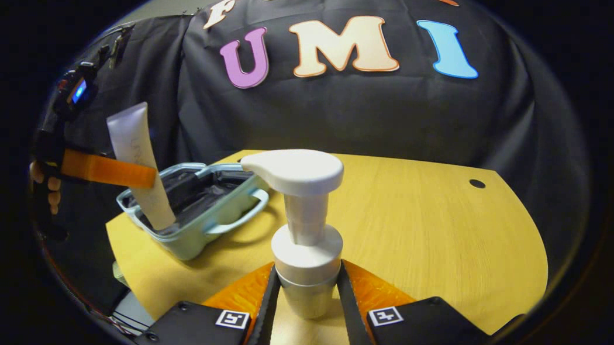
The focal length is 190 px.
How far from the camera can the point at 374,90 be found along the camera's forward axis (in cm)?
54.1

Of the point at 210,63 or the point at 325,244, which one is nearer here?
the point at 325,244

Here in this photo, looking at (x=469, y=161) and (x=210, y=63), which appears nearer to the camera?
(x=469, y=161)

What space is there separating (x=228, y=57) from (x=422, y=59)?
0.810 metres

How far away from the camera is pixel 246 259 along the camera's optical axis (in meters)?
0.268

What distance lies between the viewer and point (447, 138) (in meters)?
0.499

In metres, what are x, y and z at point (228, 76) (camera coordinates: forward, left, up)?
(0.717, 0.366, 0.521)

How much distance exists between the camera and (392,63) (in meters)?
0.469

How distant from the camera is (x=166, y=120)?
0.860 m

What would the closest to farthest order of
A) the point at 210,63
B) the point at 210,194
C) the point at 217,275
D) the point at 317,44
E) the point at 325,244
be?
the point at 325,244, the point at 217,275, the point at 210,194, the point at 317,44, the point at 210,63

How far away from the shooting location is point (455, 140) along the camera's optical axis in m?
0.487

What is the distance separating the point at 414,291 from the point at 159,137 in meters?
1.316

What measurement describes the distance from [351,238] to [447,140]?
1.716ft

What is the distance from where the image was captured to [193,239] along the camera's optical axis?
9.76 inches

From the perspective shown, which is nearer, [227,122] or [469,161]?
[469,161]

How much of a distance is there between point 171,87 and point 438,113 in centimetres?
137.0

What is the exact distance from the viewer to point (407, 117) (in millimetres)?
535

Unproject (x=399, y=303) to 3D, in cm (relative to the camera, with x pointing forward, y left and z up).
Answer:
(6.7, -5.0, -7.9)

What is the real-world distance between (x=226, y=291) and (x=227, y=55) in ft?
3.255

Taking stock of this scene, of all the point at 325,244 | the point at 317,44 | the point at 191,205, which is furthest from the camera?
the point at 317,44

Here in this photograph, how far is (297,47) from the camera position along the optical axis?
0.558 metres

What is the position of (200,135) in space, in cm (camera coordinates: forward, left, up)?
(96.3, 62.7, 25.6)

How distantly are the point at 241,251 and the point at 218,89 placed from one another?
860mm
